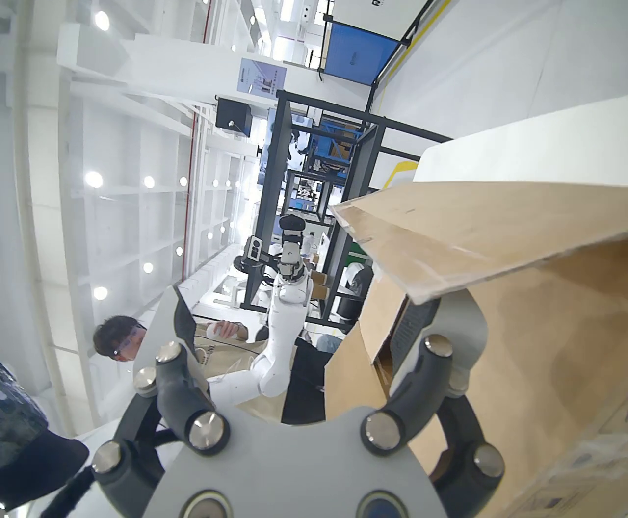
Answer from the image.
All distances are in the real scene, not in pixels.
<question>What is the Euclidean distance between pixel (x=281, y=445) and pixel (x=534, y=147)?</question>
<answer>around 46.1 centimeters</answer>
<question>Distance, pixel (x=497, y=98) to pixel (x=217, y=51)?</question>
<answer>around 364.8 centimeters</answer>
<question>please estimate depth for pixel (x=497, y=98)</question>
<answer>around 119.0 centimeters</answer>
